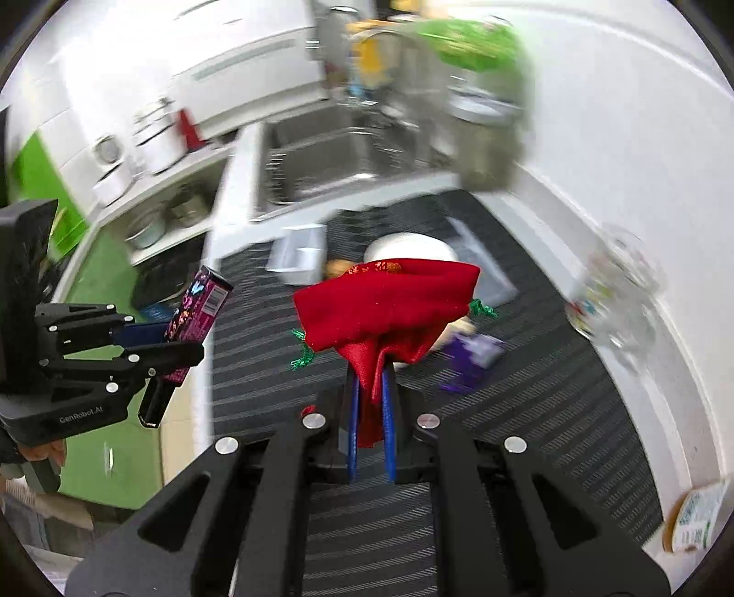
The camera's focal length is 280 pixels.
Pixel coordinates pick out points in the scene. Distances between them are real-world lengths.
<question>Report the point-to-point distance between the point at (259, 462) and the point at (575, 388).</question>
<answer>around 29.8 centimeters</answer>
<question>Next: the point at (575, 388) or the point at (140, 195), which is closer to the camera?</question>
<answer>the point at (575, 388)</answer>
<question>Estimate the distance between the camera and the point at (519, 122).</question>
<answer>around 33.1 centimeters</answer>
<question>For this image, determine the depth of the point at (389, 209).</question>
<answer>around 41.9 centimeters</answer>
<question>Does the point at (259, 462) or the point at (395, 204) sit farther from the camera?</question>
<answer>the point at (395, 204)</answer>
<question>What's the camera depth reading for the point at (423, 289)?</question>
<answer>around 10.4 centimeters</answer>
<question>Tell me how far it is between the point at (423, 289) and the point at (395, 204).</question>
<answer>around 35.3 centimeters</answer>
